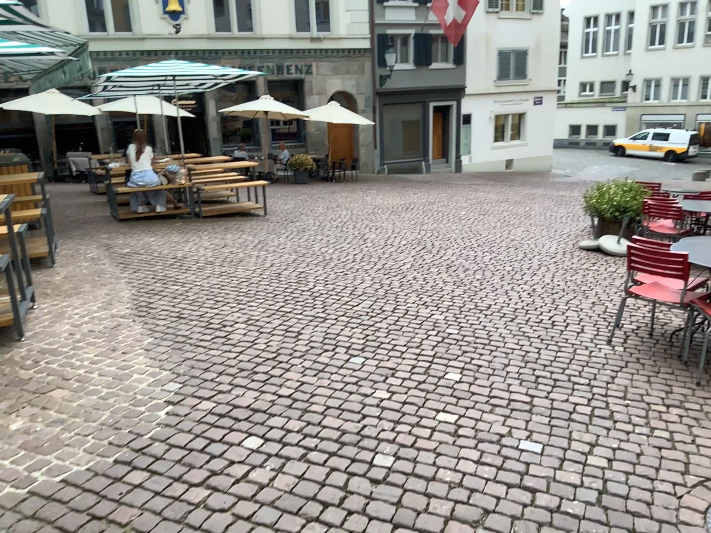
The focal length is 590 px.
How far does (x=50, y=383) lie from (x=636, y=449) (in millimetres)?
3216

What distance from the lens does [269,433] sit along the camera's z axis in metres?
2.93

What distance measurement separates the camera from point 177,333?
436cm

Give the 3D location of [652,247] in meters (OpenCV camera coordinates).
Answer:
(2.03, -0.13, 3.94)

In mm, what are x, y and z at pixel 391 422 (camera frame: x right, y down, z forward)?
(222, 817, 3104)

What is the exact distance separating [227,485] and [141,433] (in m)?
0.66

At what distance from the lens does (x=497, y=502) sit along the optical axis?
2.42 metres

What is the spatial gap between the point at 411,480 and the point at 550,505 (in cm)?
57

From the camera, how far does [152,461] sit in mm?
2652

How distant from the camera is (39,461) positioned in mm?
2654

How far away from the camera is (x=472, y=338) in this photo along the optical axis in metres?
4.46

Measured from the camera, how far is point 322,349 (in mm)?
4156

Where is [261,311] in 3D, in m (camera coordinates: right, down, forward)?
(-0.74, 0.37, 4.94)

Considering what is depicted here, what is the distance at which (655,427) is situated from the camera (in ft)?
10.3

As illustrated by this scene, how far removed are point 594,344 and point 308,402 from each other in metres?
2.31

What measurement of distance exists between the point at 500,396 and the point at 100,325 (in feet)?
9.83

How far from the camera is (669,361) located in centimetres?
408

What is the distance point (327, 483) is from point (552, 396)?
1599 mm
